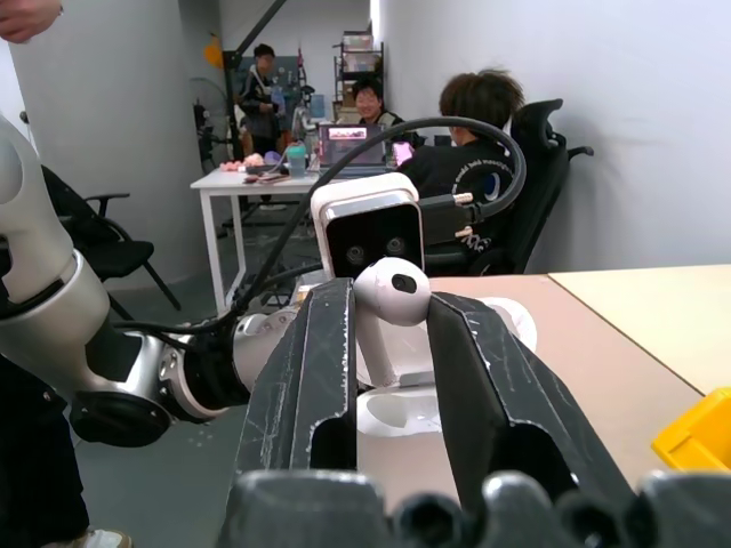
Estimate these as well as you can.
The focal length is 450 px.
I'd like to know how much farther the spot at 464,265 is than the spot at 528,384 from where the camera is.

1088 millimetres

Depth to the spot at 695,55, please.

875 millimetres

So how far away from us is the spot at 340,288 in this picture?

90 millimetres

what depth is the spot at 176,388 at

298 millimetres

